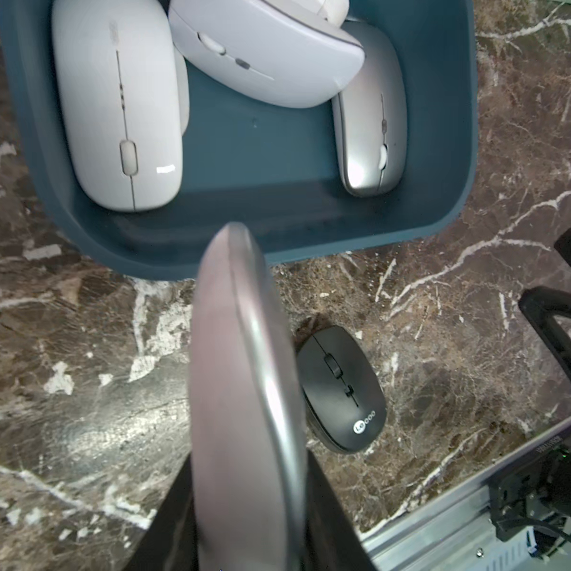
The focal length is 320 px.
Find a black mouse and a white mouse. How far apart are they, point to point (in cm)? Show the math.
Black mouse: at (344, 397), depth ~ 22.5 cm
White mouse: at (119, 64), depth ~ 15.3 cm
Difference in the image plane ~ 21.6 cm
Depth difference = 22.5 - 15.3 = 7.2 cm
Total distance = sqrt(difference in the image plane**2 + depth difference**2) = sqrt(21.6**2 + 7.2**2) = 22.8 cm
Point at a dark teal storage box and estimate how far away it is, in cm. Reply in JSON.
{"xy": [262, 177], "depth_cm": 21.6}
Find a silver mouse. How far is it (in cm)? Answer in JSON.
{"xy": [370, 105], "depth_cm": 21.3}
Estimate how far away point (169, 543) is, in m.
0.058
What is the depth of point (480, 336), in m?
0.313
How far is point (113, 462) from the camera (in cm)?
19.7
